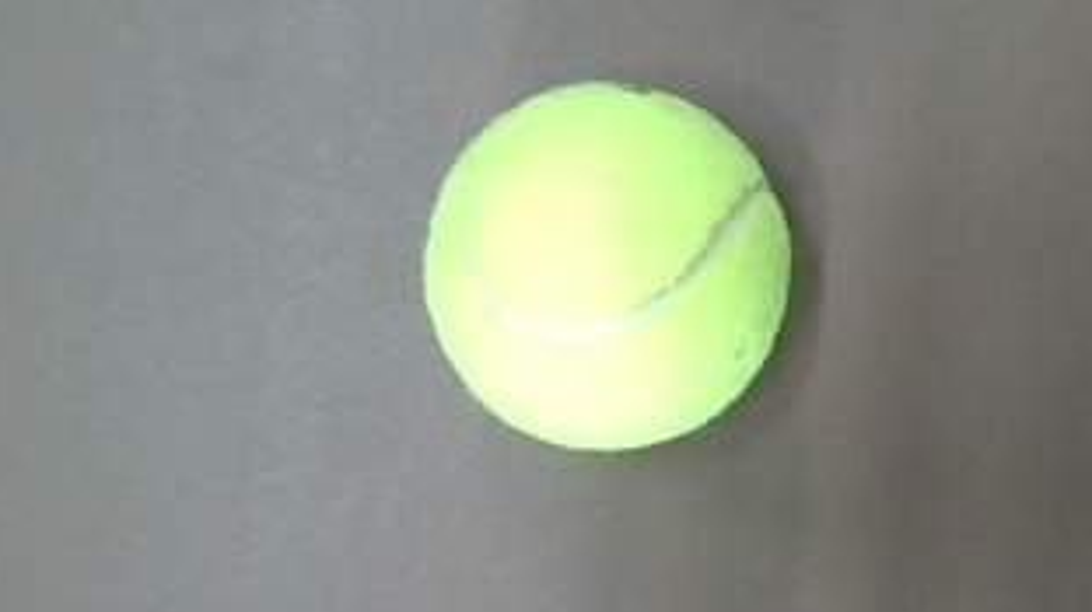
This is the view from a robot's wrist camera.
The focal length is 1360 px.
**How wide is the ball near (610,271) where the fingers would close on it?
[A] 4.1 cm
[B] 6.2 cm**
B

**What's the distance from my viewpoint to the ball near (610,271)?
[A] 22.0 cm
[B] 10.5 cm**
A

